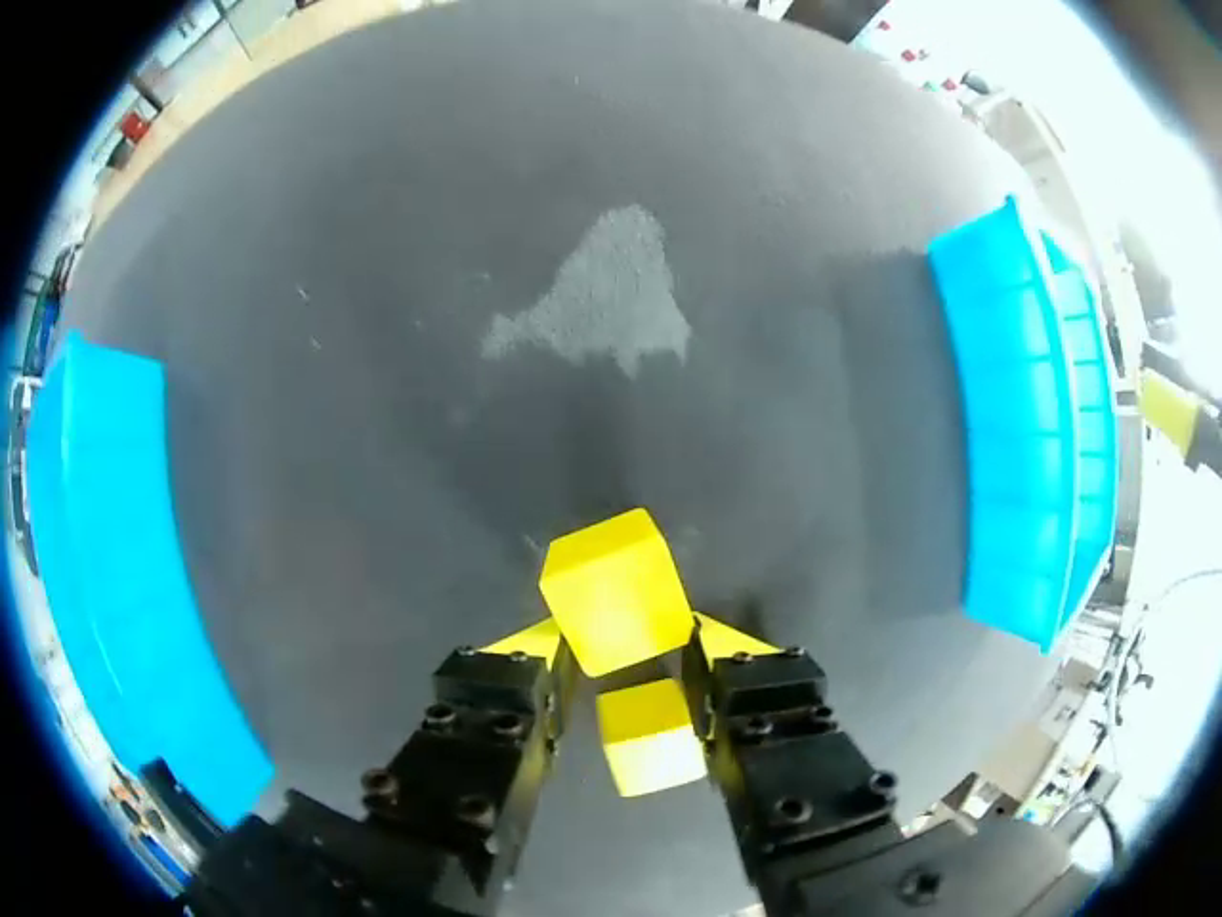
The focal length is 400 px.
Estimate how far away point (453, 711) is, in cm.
6.5
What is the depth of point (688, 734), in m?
0.11
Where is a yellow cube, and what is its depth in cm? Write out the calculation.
Location: (608, 583)
Edge pixels: (555, 617), (676, 571)
Size in pixels = √((676 - 555)² + (617 - 571)²) = 129 px
Physical size ≈ 3.1 cm
Depth = focal length · physical size / size in pixels = 400 · 3.1 / 129 = 9.6 cm
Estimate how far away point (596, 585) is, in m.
0.09
